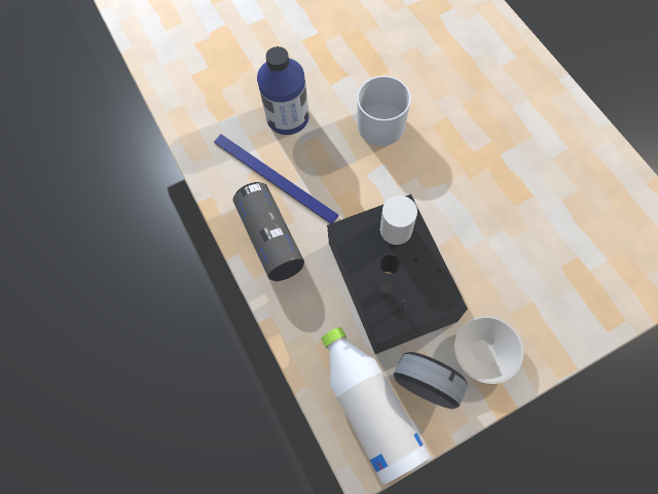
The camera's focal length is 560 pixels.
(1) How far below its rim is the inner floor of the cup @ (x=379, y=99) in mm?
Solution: 62
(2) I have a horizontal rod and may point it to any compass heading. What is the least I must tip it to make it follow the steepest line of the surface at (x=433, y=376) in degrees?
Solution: 2
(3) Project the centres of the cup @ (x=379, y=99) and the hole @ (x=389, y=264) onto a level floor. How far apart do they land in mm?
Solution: 247
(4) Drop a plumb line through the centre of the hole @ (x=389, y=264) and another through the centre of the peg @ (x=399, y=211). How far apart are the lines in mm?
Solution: 48
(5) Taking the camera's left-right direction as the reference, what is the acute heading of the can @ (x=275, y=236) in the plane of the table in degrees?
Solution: 64
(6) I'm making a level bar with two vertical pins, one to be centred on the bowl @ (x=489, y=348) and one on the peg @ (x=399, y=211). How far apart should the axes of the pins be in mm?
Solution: 185
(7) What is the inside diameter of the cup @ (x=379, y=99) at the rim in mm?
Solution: 71
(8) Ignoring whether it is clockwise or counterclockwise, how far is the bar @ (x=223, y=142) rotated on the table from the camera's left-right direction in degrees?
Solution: 38
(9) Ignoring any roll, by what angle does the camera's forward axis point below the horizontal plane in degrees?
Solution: 69
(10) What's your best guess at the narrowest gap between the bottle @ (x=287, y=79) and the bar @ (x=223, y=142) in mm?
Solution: 54
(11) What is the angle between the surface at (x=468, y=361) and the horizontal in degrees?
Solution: 39
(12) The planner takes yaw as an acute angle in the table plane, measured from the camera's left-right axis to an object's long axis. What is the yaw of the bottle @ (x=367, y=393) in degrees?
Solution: 62
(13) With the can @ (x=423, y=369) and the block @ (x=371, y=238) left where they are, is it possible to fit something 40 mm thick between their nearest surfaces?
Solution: no
